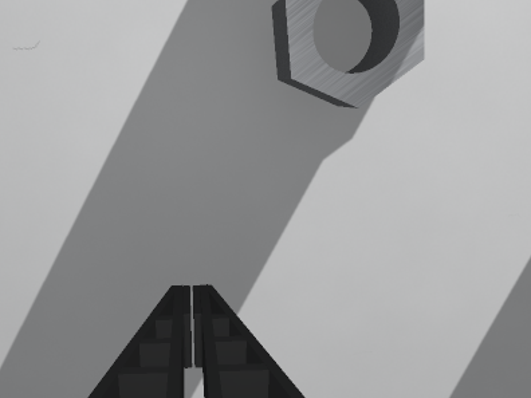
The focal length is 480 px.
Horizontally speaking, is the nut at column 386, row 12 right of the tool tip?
Yes
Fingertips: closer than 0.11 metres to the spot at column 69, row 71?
Yes
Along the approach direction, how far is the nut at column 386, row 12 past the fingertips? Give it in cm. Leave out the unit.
0.7
